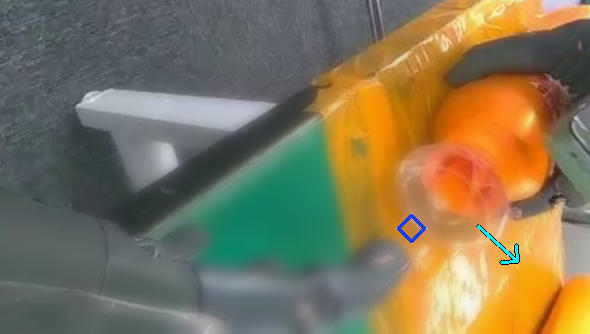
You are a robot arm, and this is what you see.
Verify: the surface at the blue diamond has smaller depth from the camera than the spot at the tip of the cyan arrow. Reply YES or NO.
YES
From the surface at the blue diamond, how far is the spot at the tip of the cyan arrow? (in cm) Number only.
21.8
